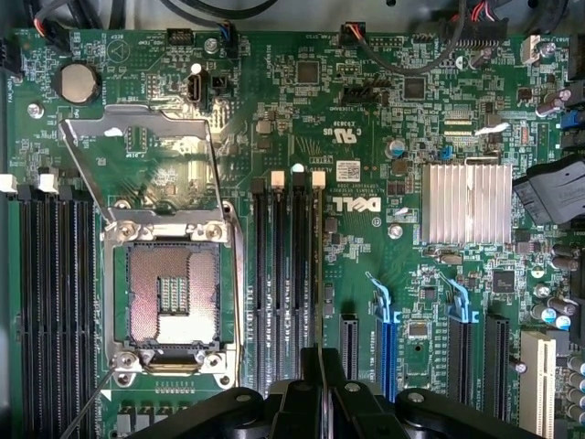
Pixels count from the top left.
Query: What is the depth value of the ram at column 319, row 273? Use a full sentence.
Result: The camera is separated from the ram at column 319, row 273 by 19.6 centimetres.
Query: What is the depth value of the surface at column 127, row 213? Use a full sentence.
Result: The camera is separated from the surface at column 127, row 213 by 18.4 centimetres.
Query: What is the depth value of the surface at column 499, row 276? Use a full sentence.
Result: The camera is separated from the surface at column 499, row 276 by 20.1 centimetres.
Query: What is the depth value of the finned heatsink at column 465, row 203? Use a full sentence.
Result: The camera is separated from the finned heatsink at column 465, row 203 by 18.9 centimetres.
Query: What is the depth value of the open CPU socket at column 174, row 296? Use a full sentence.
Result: The camera is separated from the open CPU socket at column 174, row 296 by 19.8 centimetres.
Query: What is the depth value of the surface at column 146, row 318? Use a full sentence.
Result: The camera is separated from the surface at column 146, row 318 by 19.8 centimetres.
